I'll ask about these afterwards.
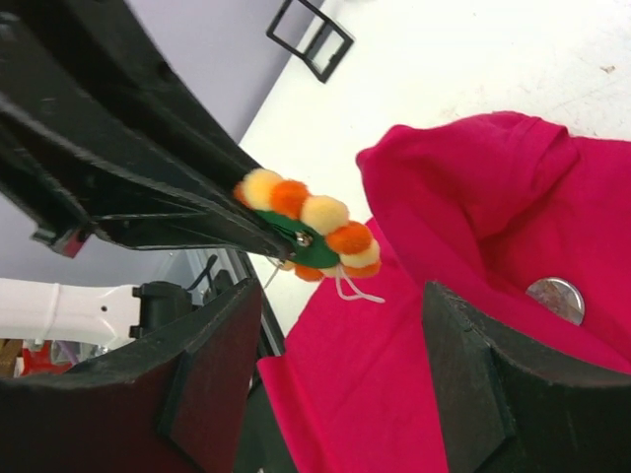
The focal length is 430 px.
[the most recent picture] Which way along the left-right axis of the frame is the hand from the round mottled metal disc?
left
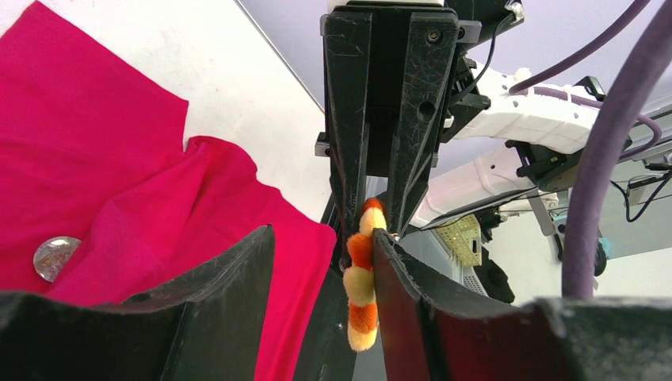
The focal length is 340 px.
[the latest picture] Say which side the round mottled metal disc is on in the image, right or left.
left
